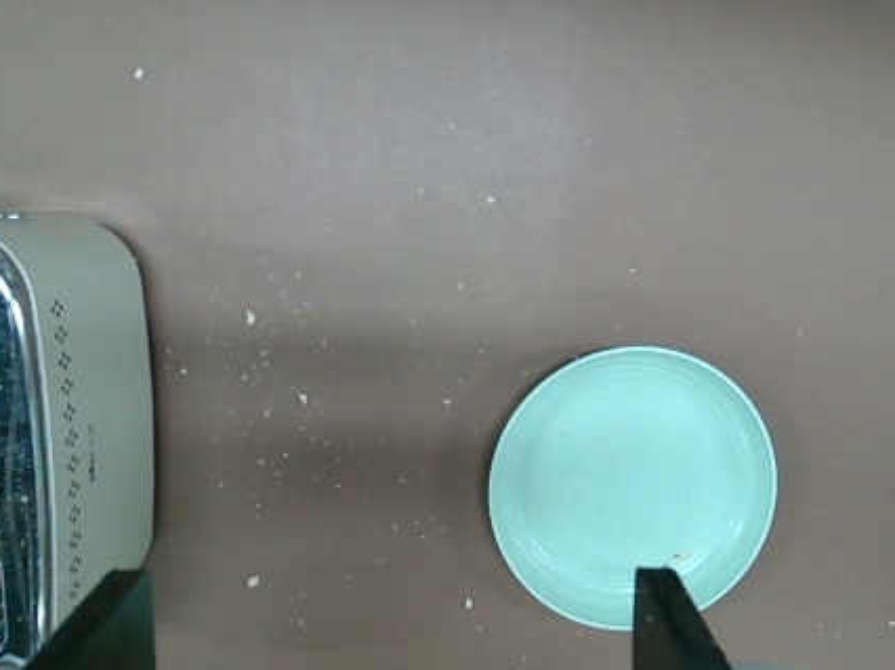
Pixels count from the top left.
Operator: If the gripper needs to reach the toaster, does it go left or right from the camera's viewpoint?
Robot: left
Operator: From the camera's view, is it false that the toaster is to the right of the gripper?
Robot: yes
